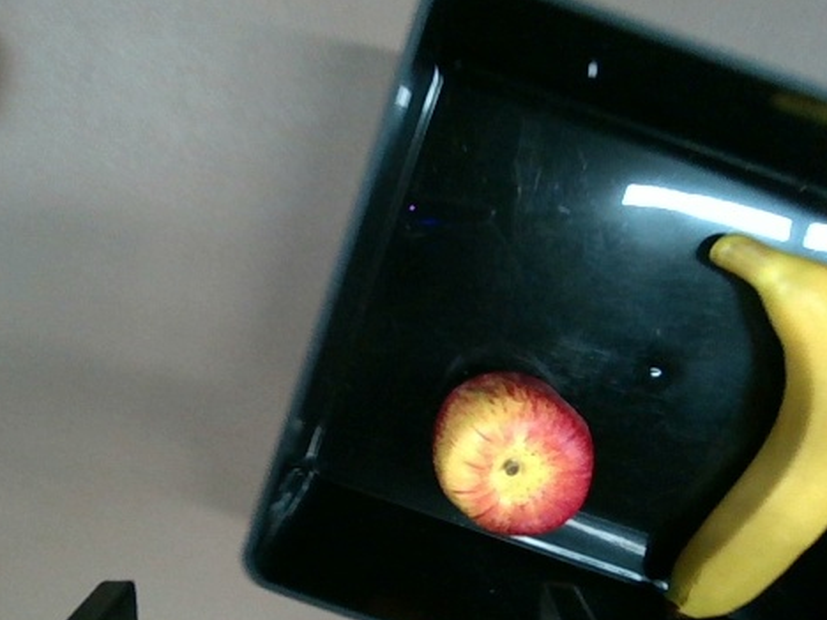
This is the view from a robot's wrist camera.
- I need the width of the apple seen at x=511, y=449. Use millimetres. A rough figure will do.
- 68 millimetres.
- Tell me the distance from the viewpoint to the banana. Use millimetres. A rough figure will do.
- 308 millimetres.
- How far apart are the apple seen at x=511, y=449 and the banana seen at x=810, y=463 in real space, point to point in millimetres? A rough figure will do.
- 142 millimetres.
